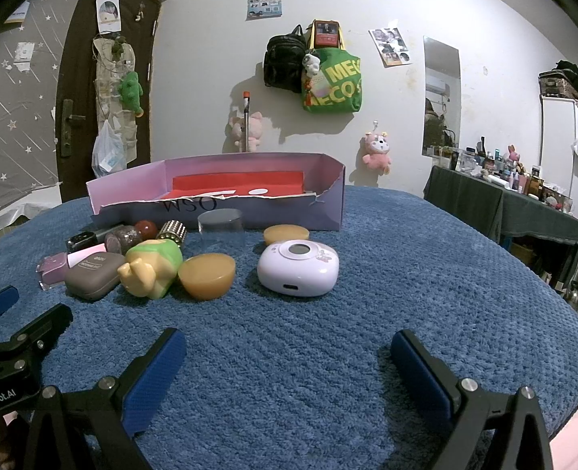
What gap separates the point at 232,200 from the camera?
0.232 m

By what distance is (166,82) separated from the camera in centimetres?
122.7

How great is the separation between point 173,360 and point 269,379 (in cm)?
4.2

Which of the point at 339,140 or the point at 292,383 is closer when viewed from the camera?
the point at 292,383

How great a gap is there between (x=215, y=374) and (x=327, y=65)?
135.7 cm

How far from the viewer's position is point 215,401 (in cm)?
7.7

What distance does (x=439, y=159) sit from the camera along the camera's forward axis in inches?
52.83

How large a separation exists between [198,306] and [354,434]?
10.8 cm

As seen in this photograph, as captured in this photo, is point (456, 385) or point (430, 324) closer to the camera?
point (456, 385)

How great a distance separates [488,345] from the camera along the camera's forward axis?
0.313 feet

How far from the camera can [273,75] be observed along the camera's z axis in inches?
44.10

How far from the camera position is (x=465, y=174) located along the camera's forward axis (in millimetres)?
1091

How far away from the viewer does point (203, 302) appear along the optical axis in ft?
0.452

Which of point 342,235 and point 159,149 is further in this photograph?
point 159,149

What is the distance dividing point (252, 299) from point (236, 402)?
0.231 feet

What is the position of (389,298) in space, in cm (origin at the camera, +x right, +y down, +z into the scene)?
(6.4, 3.9, 14.4)

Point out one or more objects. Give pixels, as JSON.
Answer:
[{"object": "clear plastic cup", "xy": [220, 220]}, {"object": "cluttered dark table", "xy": [505, 208]}]

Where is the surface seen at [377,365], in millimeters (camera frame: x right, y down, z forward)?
(41, 58, 95)
